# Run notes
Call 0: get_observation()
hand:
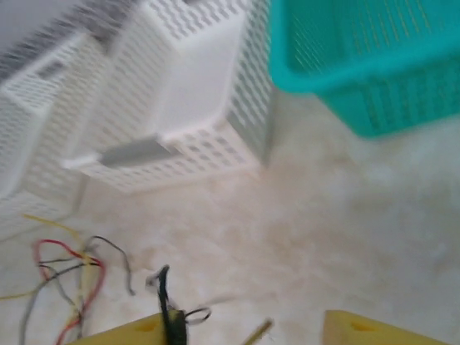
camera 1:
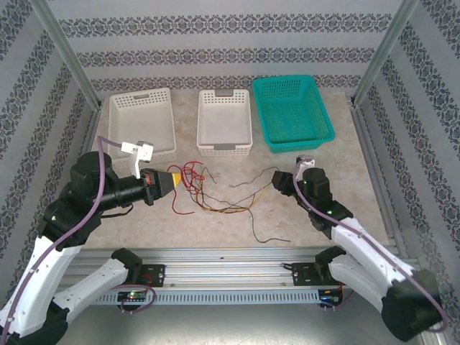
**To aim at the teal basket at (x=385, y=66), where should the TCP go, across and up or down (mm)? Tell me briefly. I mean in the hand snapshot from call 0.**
68 mm to the right and 63 mm up, roughly.

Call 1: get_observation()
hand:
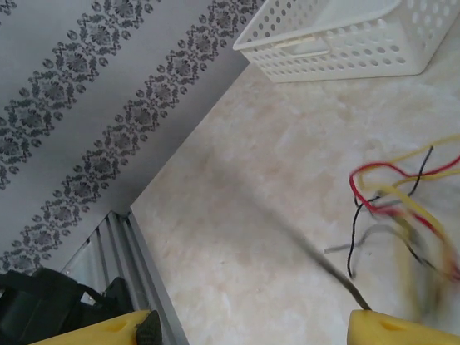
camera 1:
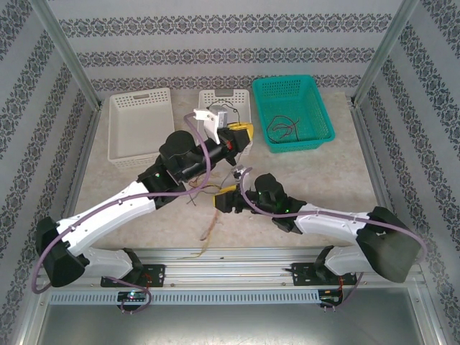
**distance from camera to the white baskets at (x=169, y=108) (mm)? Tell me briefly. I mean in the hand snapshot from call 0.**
Its depth is about 446 mm.

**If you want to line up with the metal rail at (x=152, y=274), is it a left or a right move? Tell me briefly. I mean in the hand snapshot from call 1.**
Left, as far as I can tell.

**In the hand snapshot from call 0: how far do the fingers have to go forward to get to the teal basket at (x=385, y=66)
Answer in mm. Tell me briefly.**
About 110 mm along the axis.

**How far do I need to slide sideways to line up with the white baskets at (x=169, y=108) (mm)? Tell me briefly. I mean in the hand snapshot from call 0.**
Probably 112 mm to the left.

